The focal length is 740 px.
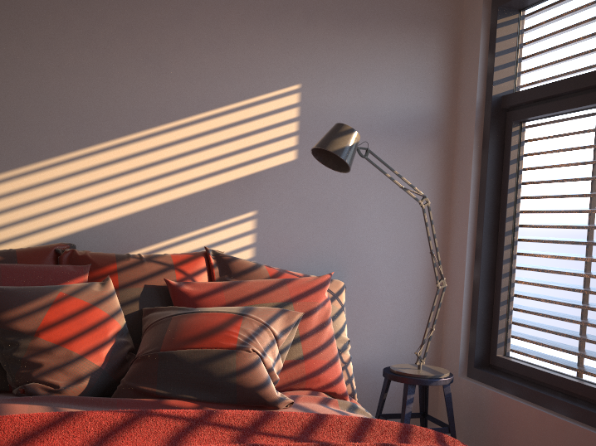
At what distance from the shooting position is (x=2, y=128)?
3.31 metres

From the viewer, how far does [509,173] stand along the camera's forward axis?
374 cm

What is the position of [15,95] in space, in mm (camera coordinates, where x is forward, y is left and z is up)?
(3326, 1281, 577)

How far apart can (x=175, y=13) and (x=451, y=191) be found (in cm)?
170

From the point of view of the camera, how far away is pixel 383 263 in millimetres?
3890

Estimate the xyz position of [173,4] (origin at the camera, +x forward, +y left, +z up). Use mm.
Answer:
(3543, 594, 1034)

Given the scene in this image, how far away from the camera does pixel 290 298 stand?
309cm

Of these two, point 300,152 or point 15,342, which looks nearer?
point 15,342

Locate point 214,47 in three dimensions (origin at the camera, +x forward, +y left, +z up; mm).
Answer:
(3605, 405, 846)

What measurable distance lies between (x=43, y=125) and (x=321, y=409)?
1854 mm

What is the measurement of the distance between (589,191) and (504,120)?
721mm

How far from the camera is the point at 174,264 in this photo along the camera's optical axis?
10.7 feet

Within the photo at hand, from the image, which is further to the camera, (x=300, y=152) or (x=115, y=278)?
(x=300, y=152)

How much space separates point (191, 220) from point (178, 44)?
843 millimetres

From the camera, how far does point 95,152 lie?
3.44 metres

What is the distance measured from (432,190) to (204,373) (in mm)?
1928

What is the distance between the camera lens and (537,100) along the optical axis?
141 inches

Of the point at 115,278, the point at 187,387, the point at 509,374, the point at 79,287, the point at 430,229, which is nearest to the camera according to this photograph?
the point at 187,387

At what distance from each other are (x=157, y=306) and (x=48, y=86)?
1.16 meters

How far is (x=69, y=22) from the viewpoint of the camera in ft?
11.2

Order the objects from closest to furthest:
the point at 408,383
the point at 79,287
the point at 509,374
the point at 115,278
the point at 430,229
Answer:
the point at 79,287 < the point at 115,278 < the point at 408,383 < the point at 509,374 < the point at 430,229

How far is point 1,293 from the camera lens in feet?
8.60

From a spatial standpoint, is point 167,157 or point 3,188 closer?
point 3,188
